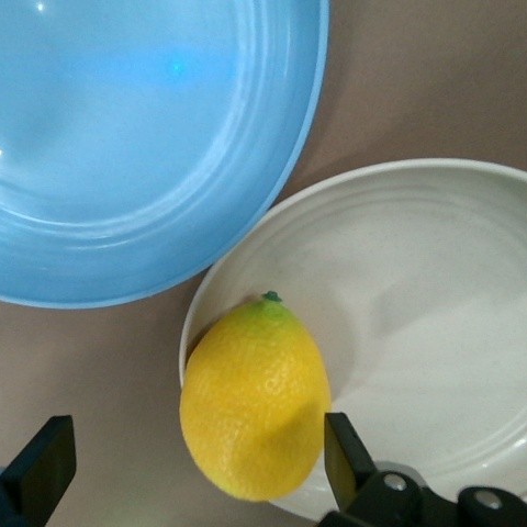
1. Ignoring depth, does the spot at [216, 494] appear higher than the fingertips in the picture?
no
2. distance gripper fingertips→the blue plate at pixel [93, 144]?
11.5 centimetres
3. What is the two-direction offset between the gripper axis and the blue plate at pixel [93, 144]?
left by 4.2 centimetres, then up by 10.6 centimetres
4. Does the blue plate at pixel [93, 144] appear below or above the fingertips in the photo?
above
